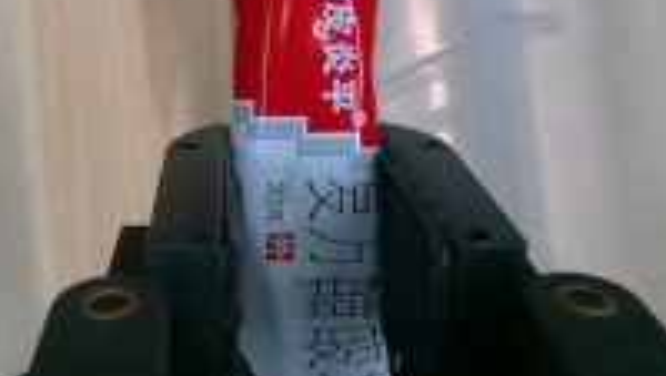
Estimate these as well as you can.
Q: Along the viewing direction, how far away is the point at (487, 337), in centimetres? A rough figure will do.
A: In this image, the depth of the point at (487, 337) is roughly 8 centimetres.
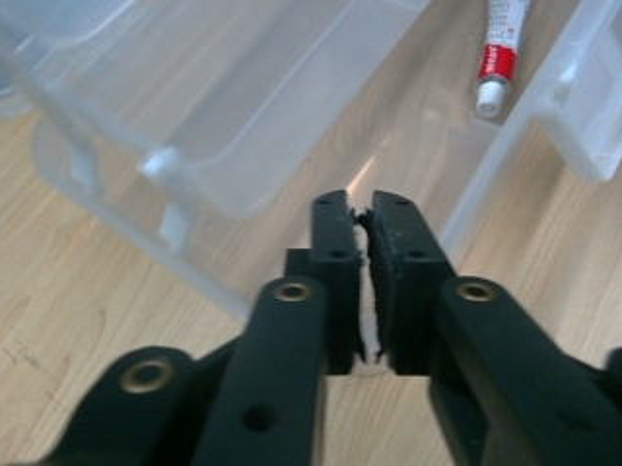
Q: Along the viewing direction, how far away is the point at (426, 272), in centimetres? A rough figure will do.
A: In this image, the depth of the point at (426, 272) is roughly 8 centimetres.
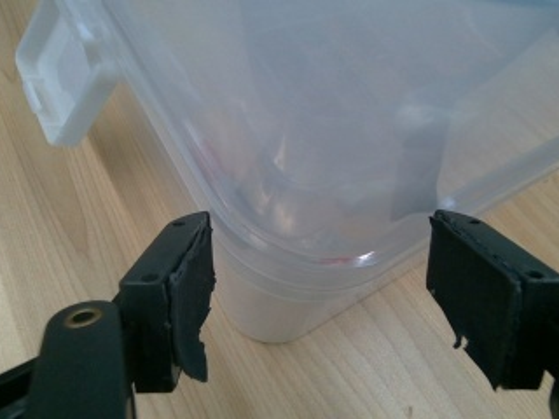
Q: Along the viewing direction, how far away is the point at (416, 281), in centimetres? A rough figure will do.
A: In this image, the depth of the point at (416, 281) is roughly 22 centimetres.
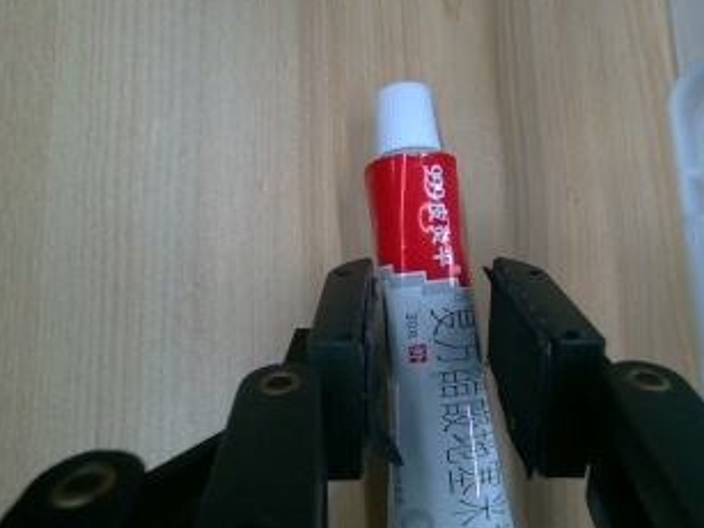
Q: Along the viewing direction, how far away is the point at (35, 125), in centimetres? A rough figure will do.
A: In this image, the depth of the point at (35, 125) is roughly 13 centimetres.
